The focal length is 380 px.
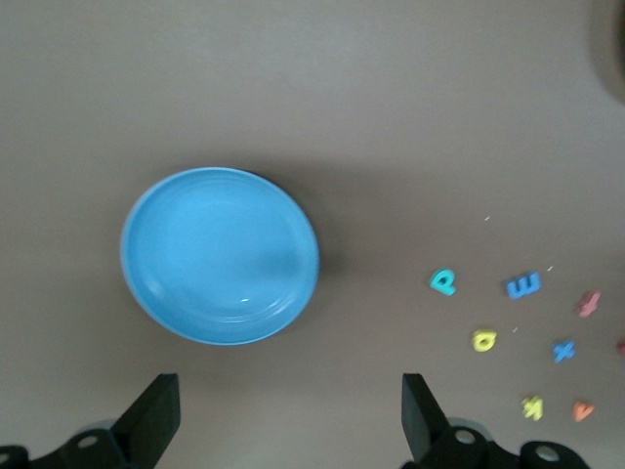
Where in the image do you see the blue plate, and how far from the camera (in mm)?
[221,256], 402 mm

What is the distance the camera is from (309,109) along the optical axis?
0.37m

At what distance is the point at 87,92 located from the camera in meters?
0.35

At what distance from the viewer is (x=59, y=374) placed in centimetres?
44.4

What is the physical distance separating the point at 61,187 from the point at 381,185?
324 millimetres

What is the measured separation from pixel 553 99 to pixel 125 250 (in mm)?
457

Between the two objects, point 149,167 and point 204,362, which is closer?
point 149,167

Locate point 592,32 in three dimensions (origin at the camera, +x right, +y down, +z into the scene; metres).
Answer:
(0.267, -0.198, 0.362)

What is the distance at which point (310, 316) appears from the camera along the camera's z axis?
0.44 metres

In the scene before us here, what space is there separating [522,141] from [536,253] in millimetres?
134

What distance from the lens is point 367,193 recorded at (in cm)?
39.9

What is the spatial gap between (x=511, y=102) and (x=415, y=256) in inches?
7.29

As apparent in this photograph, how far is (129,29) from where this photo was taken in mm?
335

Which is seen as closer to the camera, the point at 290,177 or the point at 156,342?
the point at 290,177

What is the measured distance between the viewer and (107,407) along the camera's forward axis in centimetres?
46.4

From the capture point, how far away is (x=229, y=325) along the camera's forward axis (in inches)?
16.63

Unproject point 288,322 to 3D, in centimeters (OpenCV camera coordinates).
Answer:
(-2.9, 9.1, 41.1)

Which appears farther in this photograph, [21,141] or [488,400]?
[488,400]
